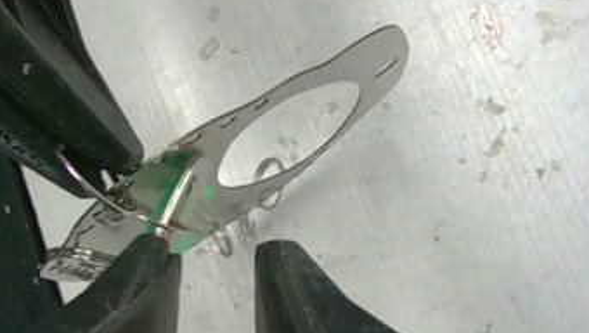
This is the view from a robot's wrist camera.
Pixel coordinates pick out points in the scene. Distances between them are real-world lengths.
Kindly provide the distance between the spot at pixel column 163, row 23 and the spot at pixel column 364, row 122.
10.5 cm.
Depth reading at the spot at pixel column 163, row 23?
35.0 cm.
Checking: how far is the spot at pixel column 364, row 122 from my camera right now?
33.4 cm.
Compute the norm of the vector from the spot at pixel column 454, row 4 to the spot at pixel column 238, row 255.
14.5 cm.
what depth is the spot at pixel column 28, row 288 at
35.6 cm.
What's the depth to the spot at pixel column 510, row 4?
32.6 cm.
